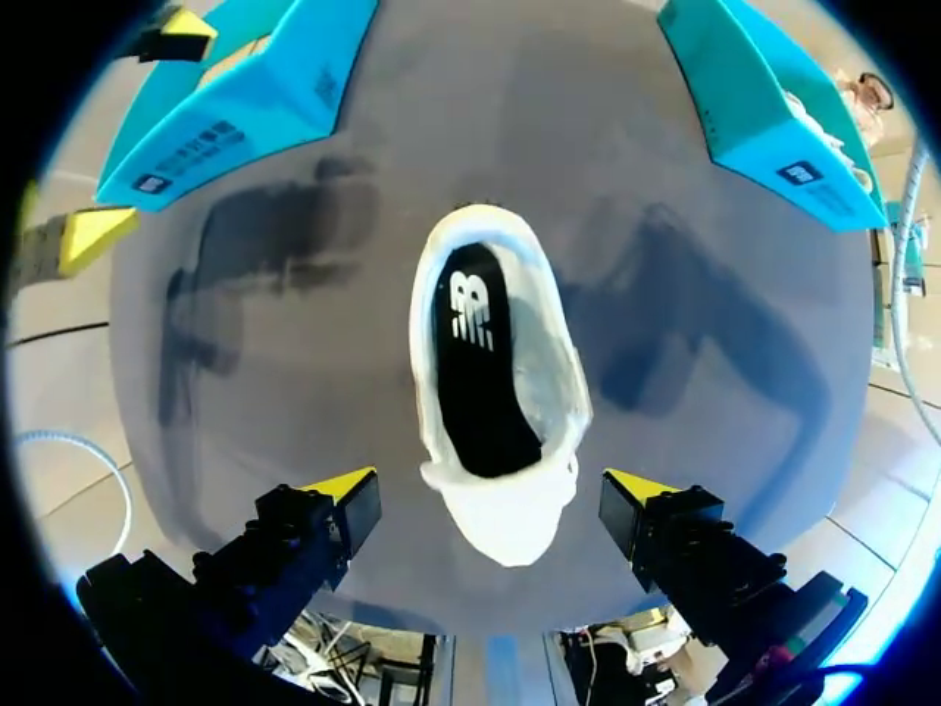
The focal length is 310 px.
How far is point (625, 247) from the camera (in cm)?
24.7
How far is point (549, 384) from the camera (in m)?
0.197
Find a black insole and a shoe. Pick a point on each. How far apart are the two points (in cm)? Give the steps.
Black insole: pixel (494, 440), depth ≈ 23.2 cm
Shoe: pixel (502, 390), depth ≈ 22.7 cm
Difference across the image ≈ 4.0 cm
Depth difference = 23.2 − 22.7 = 0.5 cm
Straight-line distance = √(difference across the image² + depth difference²) = √(4.0² + 0.5²) = 4.0 cm
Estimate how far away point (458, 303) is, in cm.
20.6
